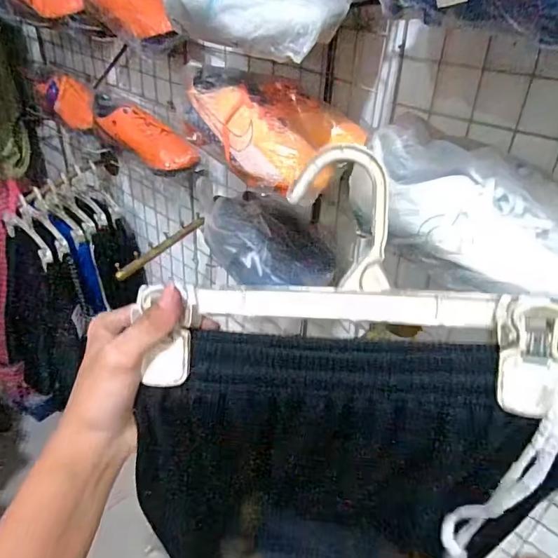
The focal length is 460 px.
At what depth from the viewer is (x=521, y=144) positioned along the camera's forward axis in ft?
1.589

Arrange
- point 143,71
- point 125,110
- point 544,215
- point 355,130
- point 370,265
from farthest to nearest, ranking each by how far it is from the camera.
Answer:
1. point 143,71
2. point 125,110
3. point 355,130
4. point 544,215
5. point 370,265

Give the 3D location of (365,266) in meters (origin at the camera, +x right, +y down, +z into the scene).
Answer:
(0.050, -0.007, 0.265)

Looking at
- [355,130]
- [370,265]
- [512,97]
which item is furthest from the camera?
[355,130]

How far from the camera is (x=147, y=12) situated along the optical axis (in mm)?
686

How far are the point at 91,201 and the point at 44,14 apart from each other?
0.400 m

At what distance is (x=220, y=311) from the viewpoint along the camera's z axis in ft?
0.930

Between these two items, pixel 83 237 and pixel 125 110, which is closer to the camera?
pixel 125 110

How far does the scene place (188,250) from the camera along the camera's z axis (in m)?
1.055

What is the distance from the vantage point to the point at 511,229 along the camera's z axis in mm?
381

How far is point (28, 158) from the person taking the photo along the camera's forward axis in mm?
1358

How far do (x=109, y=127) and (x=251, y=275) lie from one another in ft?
1.428

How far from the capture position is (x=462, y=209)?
1.294 ft

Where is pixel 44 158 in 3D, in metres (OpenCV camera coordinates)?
(-0.735, -0.379, 1.433)

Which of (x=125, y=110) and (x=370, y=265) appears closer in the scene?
(x=370, y=265)

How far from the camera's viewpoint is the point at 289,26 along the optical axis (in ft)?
1.357

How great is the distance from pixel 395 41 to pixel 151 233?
0.783 m

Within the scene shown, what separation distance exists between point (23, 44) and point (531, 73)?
1268mm

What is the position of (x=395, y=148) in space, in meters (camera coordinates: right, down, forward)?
(0.113, -0.128, 0.447)

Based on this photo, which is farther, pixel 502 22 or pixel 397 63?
pixel 397 63

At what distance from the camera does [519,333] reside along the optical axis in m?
0.235

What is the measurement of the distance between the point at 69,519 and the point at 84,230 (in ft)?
2.906

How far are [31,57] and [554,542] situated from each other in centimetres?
153.2
